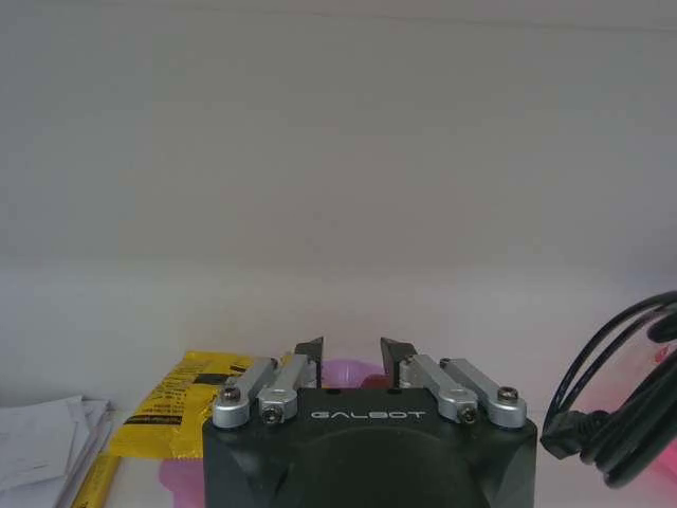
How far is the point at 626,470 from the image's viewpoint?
111 mm

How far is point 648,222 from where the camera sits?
420mm

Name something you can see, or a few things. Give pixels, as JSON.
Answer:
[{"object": "yellow packet", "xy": [196, 402]}]

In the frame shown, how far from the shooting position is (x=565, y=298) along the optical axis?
1.423 feet

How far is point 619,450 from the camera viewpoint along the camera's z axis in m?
0.11
